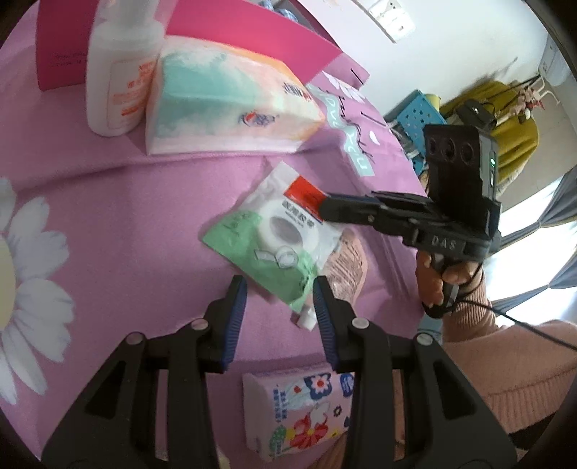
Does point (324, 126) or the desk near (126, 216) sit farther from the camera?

point (324, 126)

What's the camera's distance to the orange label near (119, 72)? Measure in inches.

2.7

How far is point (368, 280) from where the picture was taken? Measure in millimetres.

198

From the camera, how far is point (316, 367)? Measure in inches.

4.6

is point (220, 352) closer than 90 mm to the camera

yes

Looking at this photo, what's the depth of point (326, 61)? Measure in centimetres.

18.6

